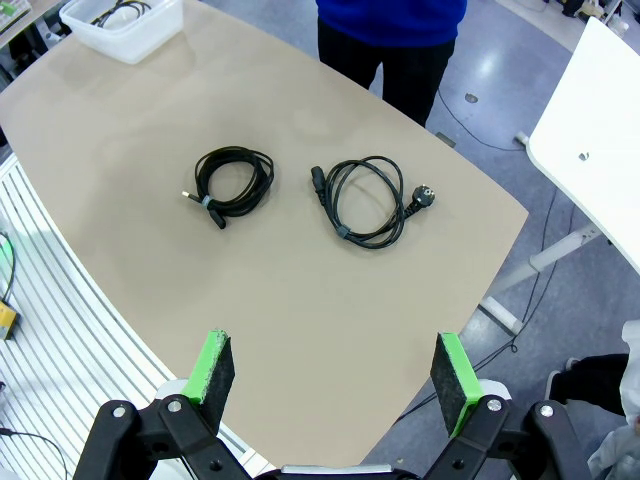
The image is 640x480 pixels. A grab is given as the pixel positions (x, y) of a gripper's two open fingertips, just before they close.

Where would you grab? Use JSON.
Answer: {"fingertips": [[245, 175], [277, 165]]}

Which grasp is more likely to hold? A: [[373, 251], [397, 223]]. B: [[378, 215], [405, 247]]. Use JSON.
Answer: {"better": "B", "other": "too_narrow"}

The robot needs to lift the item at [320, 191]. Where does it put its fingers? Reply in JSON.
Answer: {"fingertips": [[383, 202], [399, 186]]}

